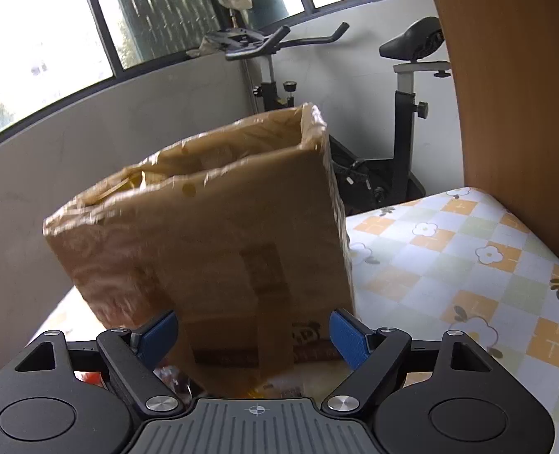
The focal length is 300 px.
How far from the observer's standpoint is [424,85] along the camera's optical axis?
3.303ft

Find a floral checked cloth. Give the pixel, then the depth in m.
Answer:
(474, 258), 0.360 m

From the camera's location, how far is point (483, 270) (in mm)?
335

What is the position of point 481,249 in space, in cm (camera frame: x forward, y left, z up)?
(36.8, -28.5, -2.8)

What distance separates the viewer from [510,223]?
396 millimetres

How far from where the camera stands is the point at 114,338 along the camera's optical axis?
78 millimetres

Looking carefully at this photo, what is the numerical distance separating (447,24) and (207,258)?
1.845 ft

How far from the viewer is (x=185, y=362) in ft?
0.871

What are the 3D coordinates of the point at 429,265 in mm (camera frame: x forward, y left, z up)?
(382, -204, -49)

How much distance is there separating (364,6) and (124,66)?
112.1cm

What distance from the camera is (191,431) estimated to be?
4.6 centimetres

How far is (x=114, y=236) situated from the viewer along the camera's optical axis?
0.244m

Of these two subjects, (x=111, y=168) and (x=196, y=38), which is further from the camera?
(x=196, y=38)

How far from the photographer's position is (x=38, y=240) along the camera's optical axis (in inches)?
37.18

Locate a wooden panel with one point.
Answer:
[515,77]

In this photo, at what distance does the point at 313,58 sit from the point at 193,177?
4.298ft

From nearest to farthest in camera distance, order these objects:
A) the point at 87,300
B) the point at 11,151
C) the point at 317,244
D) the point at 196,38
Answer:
1. the point at 317,244
2. the point at 87,300
3. the point at 11,151
4. the point at 196,38

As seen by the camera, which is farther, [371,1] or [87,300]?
[371,1]

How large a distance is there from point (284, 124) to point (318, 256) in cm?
21.0
